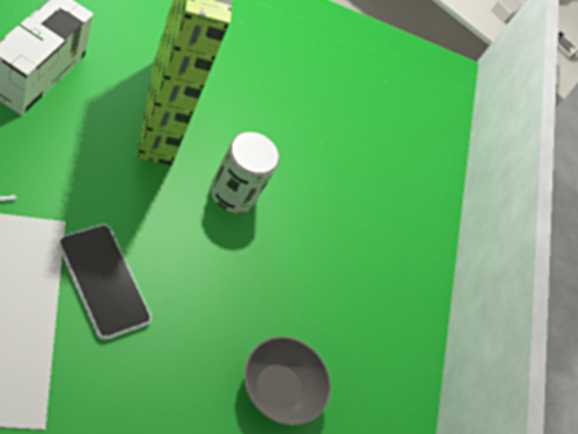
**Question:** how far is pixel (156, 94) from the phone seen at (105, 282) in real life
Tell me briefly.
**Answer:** Roughly 10.4 in in a straight line.

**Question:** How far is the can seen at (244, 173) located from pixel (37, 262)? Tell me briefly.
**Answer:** Just about 12.0 in.

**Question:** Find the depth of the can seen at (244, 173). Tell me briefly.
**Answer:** 43.9 in, roughly.

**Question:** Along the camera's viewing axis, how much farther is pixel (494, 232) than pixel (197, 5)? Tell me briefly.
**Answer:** 10.1 in more distance.

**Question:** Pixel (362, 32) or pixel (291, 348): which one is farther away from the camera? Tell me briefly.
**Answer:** Pixel (362, 32) is the more distant one.

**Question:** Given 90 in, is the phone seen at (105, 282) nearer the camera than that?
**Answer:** yes

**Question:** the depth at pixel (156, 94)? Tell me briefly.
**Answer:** Roughly 42.8 in.

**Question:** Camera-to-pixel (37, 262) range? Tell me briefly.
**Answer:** 41.3 in.

